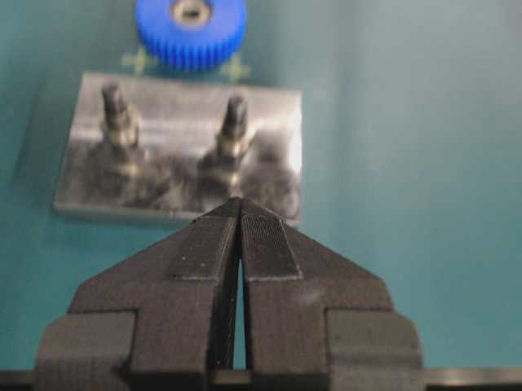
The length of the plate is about 5.8 in.
